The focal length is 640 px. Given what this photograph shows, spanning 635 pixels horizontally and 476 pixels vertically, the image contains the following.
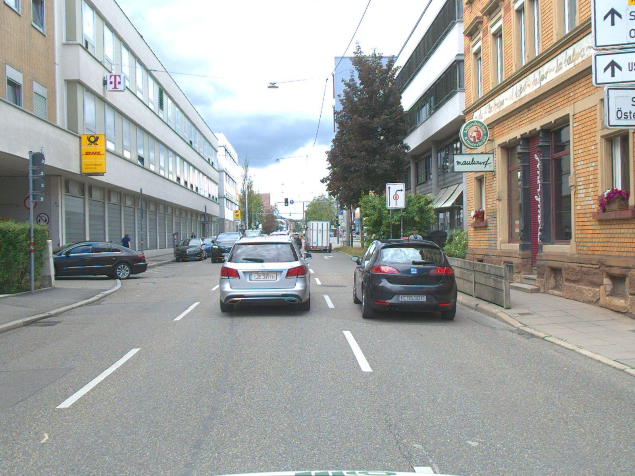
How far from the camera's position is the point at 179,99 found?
176 feet

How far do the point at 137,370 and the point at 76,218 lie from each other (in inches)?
964

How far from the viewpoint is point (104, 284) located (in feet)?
72.0

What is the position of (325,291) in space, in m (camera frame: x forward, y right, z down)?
(17.13, 0.22, 1.36)

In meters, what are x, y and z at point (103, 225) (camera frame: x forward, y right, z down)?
(34.33, -11.51, -0.62)

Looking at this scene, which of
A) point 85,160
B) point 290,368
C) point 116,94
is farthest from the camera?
point 116,94

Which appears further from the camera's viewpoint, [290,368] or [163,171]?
[163,171]

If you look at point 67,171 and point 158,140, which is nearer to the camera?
point 67,171

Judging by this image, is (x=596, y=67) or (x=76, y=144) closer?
(x=596, y=67)

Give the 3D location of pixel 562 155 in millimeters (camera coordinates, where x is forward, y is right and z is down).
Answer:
(14587, 5570, -1781)

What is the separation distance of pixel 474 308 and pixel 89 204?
2356 centimetres

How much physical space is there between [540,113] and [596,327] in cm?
651

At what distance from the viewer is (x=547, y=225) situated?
15097 millimetres

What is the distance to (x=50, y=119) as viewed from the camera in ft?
88.8

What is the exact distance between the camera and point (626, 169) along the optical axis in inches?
472

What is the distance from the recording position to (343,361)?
7.80m

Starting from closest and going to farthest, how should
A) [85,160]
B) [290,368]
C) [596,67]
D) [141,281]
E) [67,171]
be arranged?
[290,368] → [596,67] → [141,281] → [67,171] → [85,160]

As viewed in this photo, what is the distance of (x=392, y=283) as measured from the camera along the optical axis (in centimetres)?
1118

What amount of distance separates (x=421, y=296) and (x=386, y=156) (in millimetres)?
27748

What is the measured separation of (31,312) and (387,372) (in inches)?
378

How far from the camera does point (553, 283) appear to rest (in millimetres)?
14616

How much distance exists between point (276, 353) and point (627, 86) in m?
6.27

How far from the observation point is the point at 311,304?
12967 millimetres
